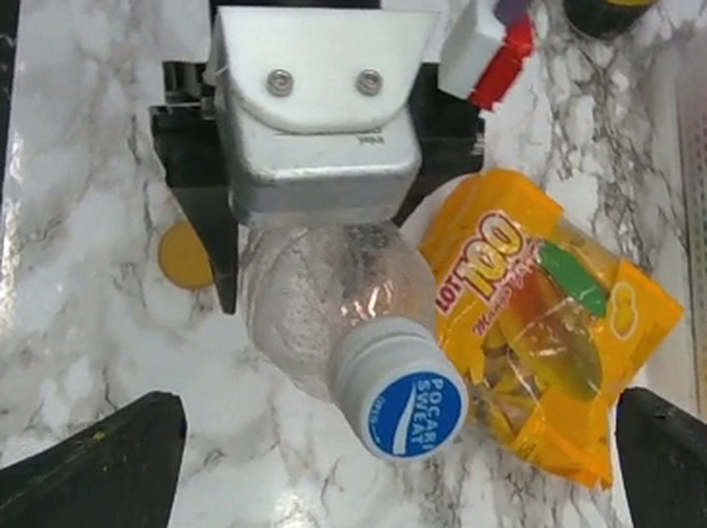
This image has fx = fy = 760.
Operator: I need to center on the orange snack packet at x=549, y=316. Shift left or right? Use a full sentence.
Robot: To center on the orange snack packet at x=549, y=316, the arm must translate right.
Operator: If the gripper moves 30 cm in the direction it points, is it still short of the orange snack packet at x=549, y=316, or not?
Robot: No
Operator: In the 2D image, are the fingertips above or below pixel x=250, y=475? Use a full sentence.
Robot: In the 2D image, the fingertips are above pixel x=250, y=475.
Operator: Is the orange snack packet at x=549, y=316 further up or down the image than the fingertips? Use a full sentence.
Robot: In the image, the orange snack packet at x=549, y=316 appears further up.
